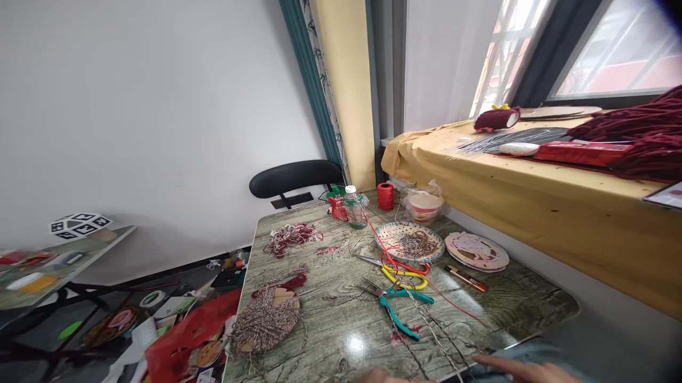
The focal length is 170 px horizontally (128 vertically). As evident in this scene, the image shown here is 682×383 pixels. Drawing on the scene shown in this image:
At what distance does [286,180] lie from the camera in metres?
0.85

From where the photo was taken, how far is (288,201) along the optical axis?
108.5 centimetres

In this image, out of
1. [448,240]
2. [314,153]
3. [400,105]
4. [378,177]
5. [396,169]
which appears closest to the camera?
[448,240]

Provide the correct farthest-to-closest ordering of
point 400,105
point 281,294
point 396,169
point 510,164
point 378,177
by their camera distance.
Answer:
1. point 378,177
2. point 396,169
3. point 400,105
4. point 281,294
5. point 510,164

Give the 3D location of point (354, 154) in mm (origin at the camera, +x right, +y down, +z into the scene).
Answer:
(55, -204, 683)

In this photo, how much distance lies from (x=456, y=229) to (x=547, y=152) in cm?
36.0

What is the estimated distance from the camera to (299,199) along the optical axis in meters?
1.11

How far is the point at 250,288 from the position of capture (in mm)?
464

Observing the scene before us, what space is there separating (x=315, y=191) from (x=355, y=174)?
0.44 meters

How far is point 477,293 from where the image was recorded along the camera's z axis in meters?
0.37

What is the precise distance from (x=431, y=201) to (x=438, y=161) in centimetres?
14.4

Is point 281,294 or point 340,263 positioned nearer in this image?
point 281,294

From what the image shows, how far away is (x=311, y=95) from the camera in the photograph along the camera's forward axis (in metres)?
0.69

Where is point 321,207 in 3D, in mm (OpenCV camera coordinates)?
(-90, 97, 765)

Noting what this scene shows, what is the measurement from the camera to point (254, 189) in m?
0.84

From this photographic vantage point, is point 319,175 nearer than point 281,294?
No

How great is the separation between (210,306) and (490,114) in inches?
61.36

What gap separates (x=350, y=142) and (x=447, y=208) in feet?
1.55

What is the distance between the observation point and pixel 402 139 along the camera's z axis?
1.894 feet

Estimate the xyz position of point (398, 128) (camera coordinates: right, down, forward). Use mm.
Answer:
(206, -303, 599)

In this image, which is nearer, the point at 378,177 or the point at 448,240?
the point at 448,240

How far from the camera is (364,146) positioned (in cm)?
65.9

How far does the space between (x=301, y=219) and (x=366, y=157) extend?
44.6 cm
